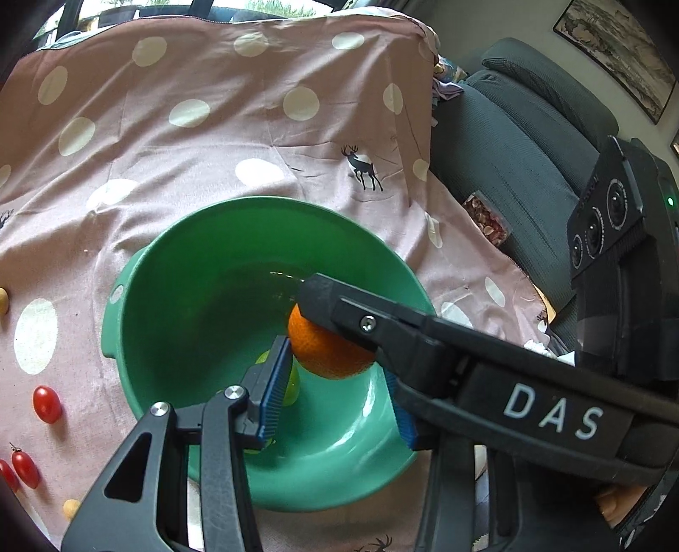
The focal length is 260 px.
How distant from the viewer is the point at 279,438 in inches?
6.18

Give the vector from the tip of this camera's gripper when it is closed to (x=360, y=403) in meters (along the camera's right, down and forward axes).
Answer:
(0.017, 0.067, 0.064)

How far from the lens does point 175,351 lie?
0.15 m

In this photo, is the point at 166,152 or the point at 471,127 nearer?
the point at 166,152

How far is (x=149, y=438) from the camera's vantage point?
0.166ft

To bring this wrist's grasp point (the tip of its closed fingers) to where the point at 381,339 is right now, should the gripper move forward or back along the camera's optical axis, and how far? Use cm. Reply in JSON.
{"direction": "back", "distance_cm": 6.0}

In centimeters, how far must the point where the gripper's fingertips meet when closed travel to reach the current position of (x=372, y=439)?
8.4

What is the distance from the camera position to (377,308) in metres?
0.08

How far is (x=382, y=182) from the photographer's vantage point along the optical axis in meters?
0.45

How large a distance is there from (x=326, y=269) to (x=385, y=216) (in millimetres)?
214

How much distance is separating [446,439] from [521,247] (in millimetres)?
594

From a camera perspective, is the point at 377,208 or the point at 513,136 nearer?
the point at 377,208

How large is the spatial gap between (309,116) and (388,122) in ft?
0.51

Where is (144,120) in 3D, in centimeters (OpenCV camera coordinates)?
(-29.4, -23.7, 25.2)

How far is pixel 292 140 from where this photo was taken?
0.39m

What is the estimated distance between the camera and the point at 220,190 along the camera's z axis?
27.2cm

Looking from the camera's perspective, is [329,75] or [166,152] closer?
[166,152]

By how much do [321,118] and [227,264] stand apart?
34.9 cm

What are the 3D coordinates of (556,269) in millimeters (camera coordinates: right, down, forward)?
(509, -19, 459)

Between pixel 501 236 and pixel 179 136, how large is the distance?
2.028 feet

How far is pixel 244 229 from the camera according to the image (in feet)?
0.62

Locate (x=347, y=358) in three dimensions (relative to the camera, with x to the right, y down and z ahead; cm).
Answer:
(0.3, 3.2, 10.0)

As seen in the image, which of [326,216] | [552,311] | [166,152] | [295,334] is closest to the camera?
[295,334]

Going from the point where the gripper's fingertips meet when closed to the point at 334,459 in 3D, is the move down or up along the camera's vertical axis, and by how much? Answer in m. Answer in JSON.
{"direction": "down", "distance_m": 0.090}

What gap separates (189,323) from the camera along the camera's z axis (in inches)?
6.68

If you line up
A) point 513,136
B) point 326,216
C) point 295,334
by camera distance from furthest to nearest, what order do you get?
point 513,136 → point 326,216 → point 295,334

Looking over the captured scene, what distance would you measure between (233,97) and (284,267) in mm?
344
